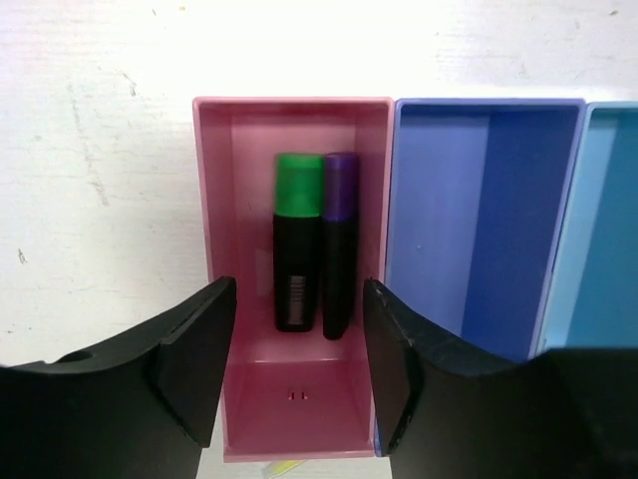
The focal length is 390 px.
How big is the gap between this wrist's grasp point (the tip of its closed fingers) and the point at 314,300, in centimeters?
7.9

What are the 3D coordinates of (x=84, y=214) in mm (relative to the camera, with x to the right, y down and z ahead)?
(-130, -17, 223)

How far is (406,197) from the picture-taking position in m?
0.23

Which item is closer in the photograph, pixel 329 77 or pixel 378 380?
pixel 378 380

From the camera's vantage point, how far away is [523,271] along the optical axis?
184 millimetres

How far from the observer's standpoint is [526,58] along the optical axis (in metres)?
0.21

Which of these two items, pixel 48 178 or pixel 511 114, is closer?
pixel 511 114

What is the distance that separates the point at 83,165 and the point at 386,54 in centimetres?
17.5

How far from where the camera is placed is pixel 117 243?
0.752 ft

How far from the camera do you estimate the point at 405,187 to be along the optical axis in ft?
0.73

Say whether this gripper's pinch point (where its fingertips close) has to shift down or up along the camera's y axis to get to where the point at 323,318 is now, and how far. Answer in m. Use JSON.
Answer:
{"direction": "down", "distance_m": 0.026}

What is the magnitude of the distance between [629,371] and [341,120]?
0.632 feet

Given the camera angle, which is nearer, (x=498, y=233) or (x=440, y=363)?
(x=440, y=363)

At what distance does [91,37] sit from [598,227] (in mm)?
302

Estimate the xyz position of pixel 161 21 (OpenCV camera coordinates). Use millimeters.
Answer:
(-75, -111, 195)

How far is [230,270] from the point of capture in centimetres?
20.0

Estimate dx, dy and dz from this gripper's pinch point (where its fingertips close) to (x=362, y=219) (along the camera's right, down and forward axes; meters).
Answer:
(0.030, -0.029, 0.042)

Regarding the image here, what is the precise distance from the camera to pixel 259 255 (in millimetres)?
231

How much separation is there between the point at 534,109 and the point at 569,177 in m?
0.04

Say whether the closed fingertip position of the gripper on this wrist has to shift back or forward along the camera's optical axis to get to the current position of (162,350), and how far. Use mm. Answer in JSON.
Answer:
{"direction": "back", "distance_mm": 71}

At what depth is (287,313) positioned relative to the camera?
0.23 m

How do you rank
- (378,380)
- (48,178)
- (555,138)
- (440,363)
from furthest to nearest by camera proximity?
(48,178) > (555,138) > (378,380) > (440,363)

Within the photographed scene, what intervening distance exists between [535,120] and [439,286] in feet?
0.36

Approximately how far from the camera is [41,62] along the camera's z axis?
0.20 m

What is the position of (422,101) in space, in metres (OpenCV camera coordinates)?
(0.041, -0.052, 0.143)

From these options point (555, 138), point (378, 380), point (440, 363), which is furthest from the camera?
point (555, 138)

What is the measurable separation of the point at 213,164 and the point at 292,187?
0.04 meters
